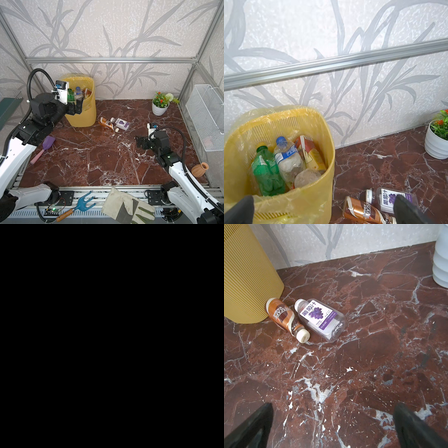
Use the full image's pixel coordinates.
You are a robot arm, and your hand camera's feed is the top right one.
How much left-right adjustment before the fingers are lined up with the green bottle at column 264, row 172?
13.8 cm to the left
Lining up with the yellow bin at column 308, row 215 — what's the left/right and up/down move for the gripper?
2.5 cm to the left, 16.0 cm down
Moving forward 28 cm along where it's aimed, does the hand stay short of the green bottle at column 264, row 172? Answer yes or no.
No
